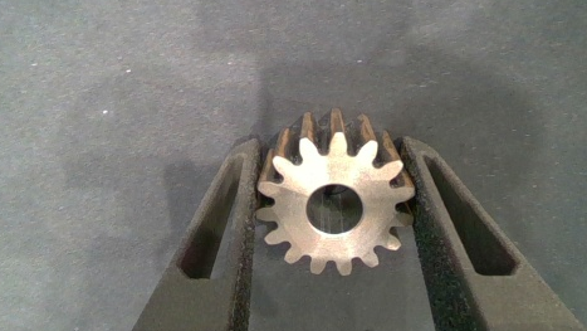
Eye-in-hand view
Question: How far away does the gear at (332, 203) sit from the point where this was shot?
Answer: 12.0 cm

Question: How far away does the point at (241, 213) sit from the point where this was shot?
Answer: 8.9 cm

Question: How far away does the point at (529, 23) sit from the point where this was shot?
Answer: 11.0 cm

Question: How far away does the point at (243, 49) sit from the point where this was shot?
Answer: 11.8 cm

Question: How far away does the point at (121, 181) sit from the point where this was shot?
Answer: 13.7 cm

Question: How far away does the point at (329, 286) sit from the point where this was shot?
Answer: 14.7 cm

